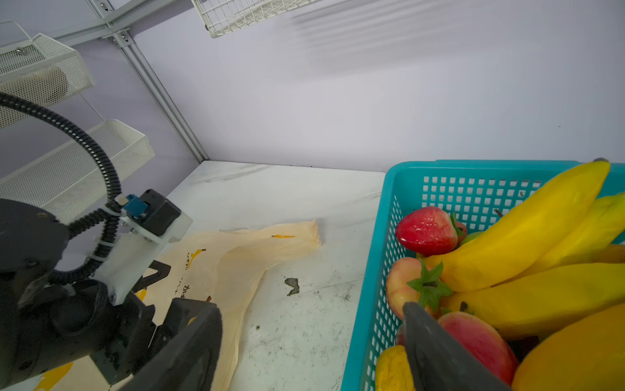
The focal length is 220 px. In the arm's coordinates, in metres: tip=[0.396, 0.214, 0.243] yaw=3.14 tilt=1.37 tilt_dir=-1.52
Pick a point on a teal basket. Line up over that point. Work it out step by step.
Teal basket: pixel (469, 188)
Where the gripper would land: (350, 384)
Gap right in the picture ≈ 0.187 m
Gap up in the picture ≈ 0.184 m
Picture right, in the arm's axes = (cos(yaw), sin(yaw)) = (cos(3.14), sin(3.14)) = (-1.000, 0.002)
Picture up, in the arm's axes = (-sin(yaw), cos(yaw)) = (-0.002, -1.000)
Move = gap right × picture right + gap up × picture up = 0.187 × (-1.000, 0.002) + 0.184 × (-0.002, -1.000) = (-0.187, -0.184) m
Target = tip + move = (0.396, 0.214) + (-0.187, -0.184) = (0.209, 0.030) m
Distance to move = √((-0.187)² + (-0.184)²) = 0.262 m
Lined up to begin with (within 0.02 m)? 0.262 ≥ 0.02, so no
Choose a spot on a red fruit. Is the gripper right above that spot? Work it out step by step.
Red fruit: pixel (472, 331)
Where the gripper would land: (350, 384)
Gap right in the picture ≈ 0.096 m
Gap up in the picture ≈ 0.022 m
Picture right, in the arm's axes = (cos(yaw), sin(yaw)) = (cos(3.14), sin(3.14)) = (-1.000, 0.002)
Picture up, in the arm's axes = (-sin(yaw), cos(yaw)) = (-0.002, -1.000)
Move = gap right × picture right + gap up × picture up = 0.096 × (-1.000, 0.002) + 0.022 × (-0.002, -1.000) = (-0.096, -0.022) m
Target = tip + move = (0.396, 0.214) + (-0.096, -0.022) = (0.300, 0.192) m
Distance to move = √((-0.096)² + (-0.022)²) = 0.098 m
Lined up (within 0.02 m)? 0.098 ≥ 0.02, so no
